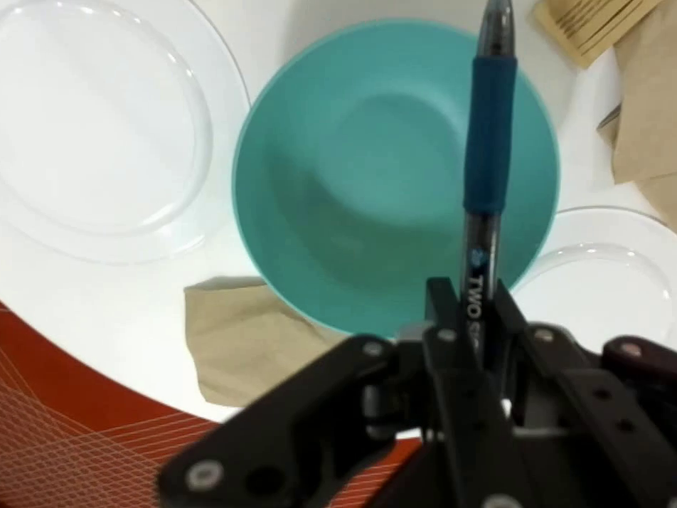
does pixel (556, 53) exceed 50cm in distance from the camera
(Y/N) N
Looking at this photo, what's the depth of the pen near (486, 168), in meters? ~0.139m
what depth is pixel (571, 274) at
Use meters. ~0.357m
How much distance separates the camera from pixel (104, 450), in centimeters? ~76.3cm
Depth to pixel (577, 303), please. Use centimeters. ~36.7cm
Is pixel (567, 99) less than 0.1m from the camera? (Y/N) N
